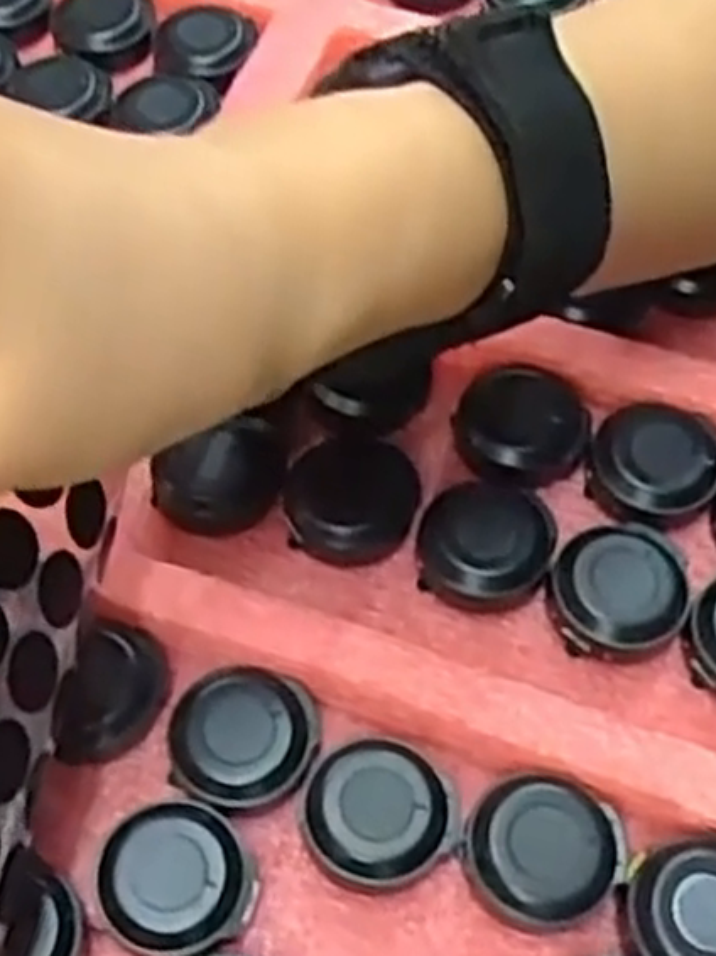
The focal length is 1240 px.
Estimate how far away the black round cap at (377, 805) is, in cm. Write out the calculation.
Endpoints: (375, 737), (375, 891)
Physical size ≈ 3.0 cm
Size in pixels = 891 - 737 = 154 px
Distance from the camera = focal length * physical size / size in pixels = 1240 * 3.0 / 154 = 24.2 cm
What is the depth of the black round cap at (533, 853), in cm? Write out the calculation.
Endpoints: (541, 774), (541, 931)
Physical size ≈ 3.1 cm
Size in pixels = 931 - 774 = 157 px
Distance from the camera = focal length * physical size / size in pixels = 1240 * 3.1 / 157 = 24.5 cm
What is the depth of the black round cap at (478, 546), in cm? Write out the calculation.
Endpoints: (416, 544), (555, 544)
Physical size ≈ 3.1 cm
Size in pixels = 555 - 416 = 139 px
Distance from the camera = focal length * physical size / size in pixels = 1240 * 3.1 / 139 = 27.7 cm
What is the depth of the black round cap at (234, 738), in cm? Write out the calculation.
Endpoints: (167, 738), (319, 738)
Physical size ≈ 3.1 cm
Size in pixels = 319 - 167 = 152 px
Distance from the camera = focal length * physical size / size in pixels = 1240 * 3.1 / 152 = 25.3 cm
